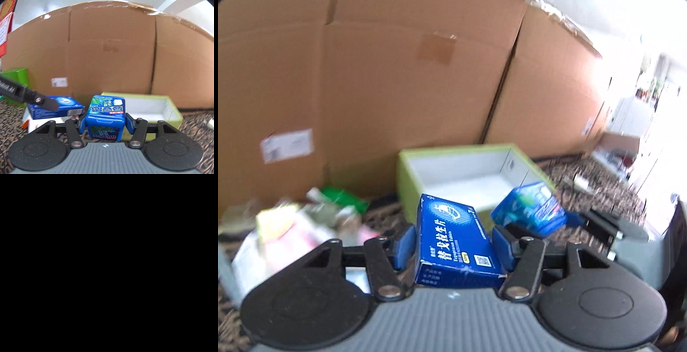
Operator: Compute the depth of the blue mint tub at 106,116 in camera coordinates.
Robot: about 10.9 cm
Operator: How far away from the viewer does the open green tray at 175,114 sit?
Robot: about 26.7 cm
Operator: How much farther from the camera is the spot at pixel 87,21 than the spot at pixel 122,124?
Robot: about 20.7 cm
